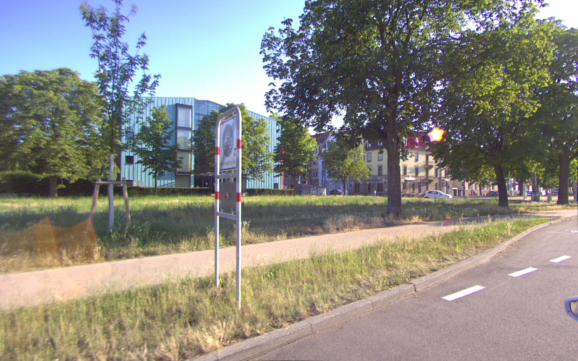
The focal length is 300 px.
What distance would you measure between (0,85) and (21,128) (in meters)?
3.16

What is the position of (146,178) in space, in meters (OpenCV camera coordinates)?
(-20.42, -0.62, 41.80)

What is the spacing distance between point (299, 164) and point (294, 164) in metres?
0.96

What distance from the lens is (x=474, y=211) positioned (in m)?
14.6

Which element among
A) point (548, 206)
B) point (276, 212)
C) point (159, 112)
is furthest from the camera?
point (159, 112)

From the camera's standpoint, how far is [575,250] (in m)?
7.02

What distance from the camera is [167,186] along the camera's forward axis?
36199 mm

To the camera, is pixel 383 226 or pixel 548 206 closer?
pixel 383 226

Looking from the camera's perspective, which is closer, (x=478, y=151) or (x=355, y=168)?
(x=478, y=151)

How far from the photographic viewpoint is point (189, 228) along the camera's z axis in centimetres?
788

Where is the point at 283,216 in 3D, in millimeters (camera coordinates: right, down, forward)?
(-313, 1334, 12231)

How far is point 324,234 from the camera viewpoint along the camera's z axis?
26.6 feet

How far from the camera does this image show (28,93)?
72.8 ft

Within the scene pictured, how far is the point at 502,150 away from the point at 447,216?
22.4 ft

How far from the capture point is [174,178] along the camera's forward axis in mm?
44595

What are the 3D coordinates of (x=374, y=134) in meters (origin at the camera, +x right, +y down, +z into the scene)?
(3.88, -2.16, 13.82)

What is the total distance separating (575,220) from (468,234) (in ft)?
30.6

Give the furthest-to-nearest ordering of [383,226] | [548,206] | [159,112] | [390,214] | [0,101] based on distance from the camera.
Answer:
[159,112], [0,101], [548,206], [390,214], [383,226]

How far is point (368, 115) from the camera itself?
27.7ft

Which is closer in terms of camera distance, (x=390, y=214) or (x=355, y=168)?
(x=390, y=214)

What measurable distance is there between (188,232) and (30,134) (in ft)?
69.3

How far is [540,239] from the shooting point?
8378 millimetres

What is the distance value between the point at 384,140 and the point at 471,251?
681 cm
